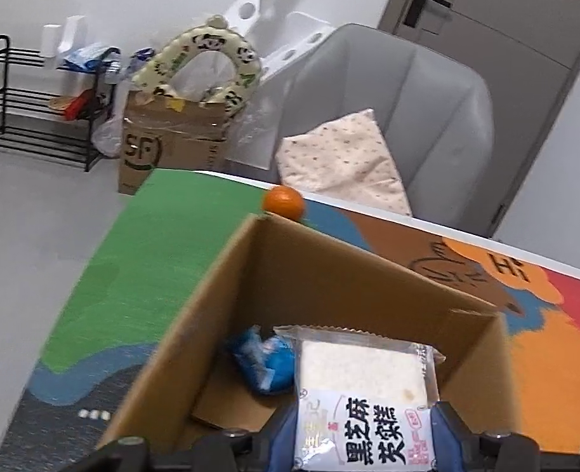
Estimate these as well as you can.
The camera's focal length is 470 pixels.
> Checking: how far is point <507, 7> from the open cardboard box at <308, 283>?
That's roughly 74.2 inches.
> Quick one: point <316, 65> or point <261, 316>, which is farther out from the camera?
That would be point <316, 65>.
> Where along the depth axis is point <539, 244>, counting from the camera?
About 69.0 inches.
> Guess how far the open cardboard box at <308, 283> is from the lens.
The camera is 10.9 inches from the open cardboard box at <308, 283>.
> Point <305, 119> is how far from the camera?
Looks like 40.2 inches.
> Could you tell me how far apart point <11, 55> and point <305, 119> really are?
My estimate is 65.1 inches.
